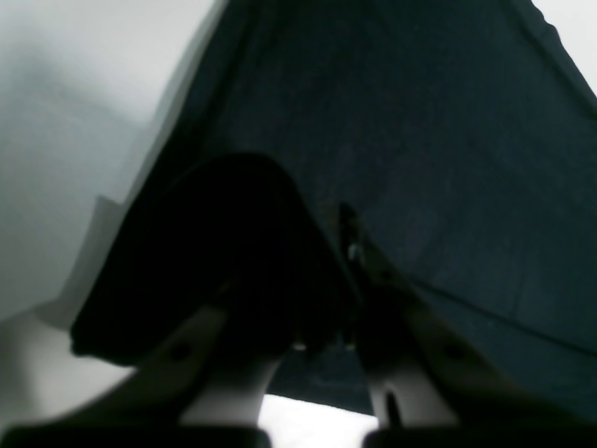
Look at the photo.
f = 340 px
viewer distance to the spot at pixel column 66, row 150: 5.2 in.
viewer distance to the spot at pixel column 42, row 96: 5.0 in.
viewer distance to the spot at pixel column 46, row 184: 5.0 in.
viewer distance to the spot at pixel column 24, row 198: 4.9 in.
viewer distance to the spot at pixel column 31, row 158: 5.0 in.
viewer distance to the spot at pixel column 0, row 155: 4.8 in.
